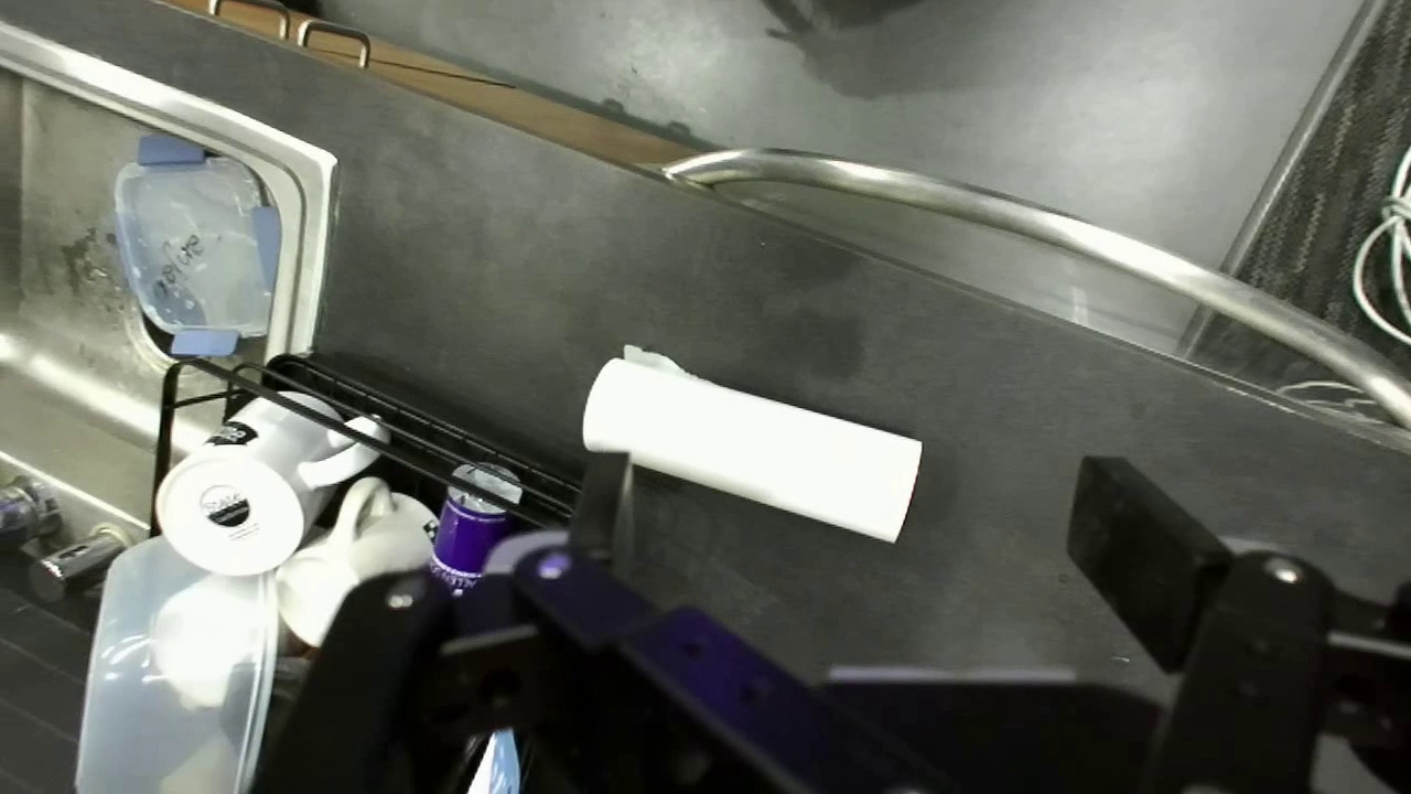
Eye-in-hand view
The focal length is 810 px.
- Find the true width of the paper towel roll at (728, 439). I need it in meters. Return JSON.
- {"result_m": 0.064}
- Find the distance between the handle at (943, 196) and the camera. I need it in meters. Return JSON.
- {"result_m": 0.565}
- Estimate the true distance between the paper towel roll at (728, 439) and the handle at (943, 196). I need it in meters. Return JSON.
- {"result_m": 0.232}
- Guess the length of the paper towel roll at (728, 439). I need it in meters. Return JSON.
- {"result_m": 0.207}
